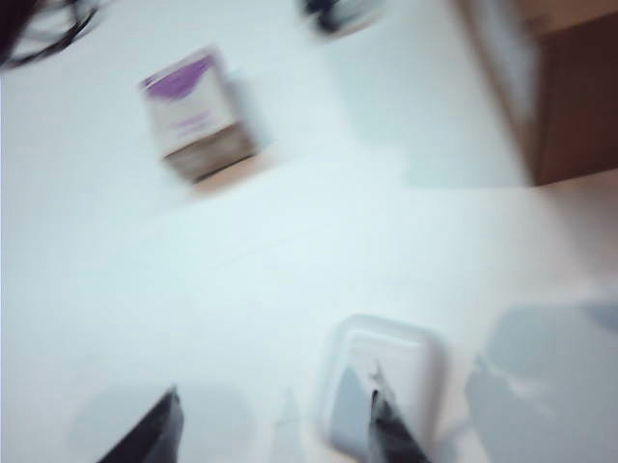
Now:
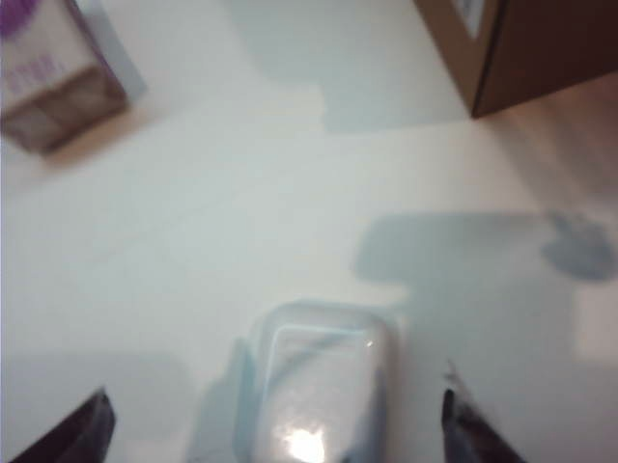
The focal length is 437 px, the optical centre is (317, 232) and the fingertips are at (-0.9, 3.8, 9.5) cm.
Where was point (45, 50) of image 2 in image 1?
[205, 108]
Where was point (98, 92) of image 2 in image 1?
[238, 141]
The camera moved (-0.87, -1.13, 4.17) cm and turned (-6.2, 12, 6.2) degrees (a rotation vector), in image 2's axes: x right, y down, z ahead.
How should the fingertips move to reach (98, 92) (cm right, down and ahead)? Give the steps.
Match in image 1: (238, 141)
Lens distortion: small, but the shift is too small to rely on once the turn is undone
Depth by eye ~ 19.8 cm
Right of the camera = (x - centre x) * depth / focal length = (98 - 317) * 19.8 / 437 = -9.9 cm
Down from the camera = (y - centre y) * depth / focal length = (92 - 232) * 19.8 / 437 = -6.3 cm
From the fingertips = (right, down, depth) - fingertips = (-9.9, -6.3, 19.8) - (-0.9, 3.8, 9.5) = (-9.0, -10.1, 10.3) cm
Would the fingertips close on that exact spot? no
